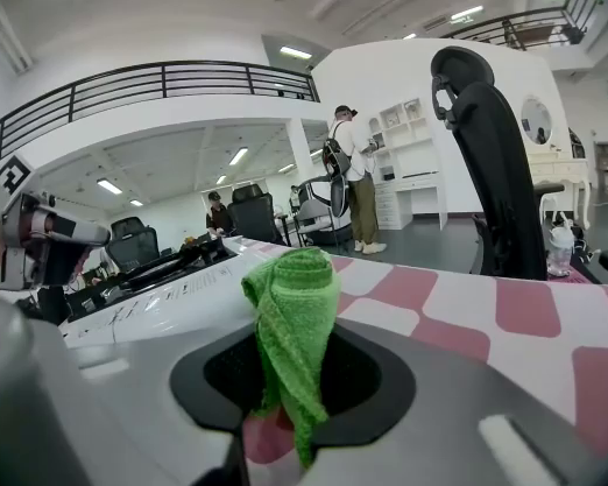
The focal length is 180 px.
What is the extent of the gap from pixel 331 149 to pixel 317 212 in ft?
3.025

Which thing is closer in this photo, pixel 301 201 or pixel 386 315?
pixel 386 315

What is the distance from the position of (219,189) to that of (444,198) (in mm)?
5776

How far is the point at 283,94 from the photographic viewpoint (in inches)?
113.45

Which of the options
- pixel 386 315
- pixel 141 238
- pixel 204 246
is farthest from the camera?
pixel 141 238

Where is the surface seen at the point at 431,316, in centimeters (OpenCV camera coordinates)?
(11.7, 6.9, 13.6)

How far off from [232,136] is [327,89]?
2.289 metres

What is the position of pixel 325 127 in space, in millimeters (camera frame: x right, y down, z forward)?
(567, -2923, 3915)

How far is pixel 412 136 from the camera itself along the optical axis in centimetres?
212.4

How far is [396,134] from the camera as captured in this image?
230.3 centimetres

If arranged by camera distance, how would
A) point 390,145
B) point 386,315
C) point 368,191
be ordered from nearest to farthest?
point 386,315, point 368,191, point 390,145

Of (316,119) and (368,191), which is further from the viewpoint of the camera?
(316,119)

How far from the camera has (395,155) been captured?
8.074 feet

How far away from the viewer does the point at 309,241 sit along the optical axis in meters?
2.878

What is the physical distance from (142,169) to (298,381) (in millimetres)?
4889

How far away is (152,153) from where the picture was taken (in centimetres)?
246.8

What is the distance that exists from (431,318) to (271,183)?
6.026m

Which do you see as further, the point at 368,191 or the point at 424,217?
the point at 424,217

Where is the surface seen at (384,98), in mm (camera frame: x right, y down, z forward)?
(1332, -2303, 2164)

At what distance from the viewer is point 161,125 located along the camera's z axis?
5.408 ft

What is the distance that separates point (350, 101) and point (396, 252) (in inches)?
111.15

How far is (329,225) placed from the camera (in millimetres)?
2203

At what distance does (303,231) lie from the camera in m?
2.240
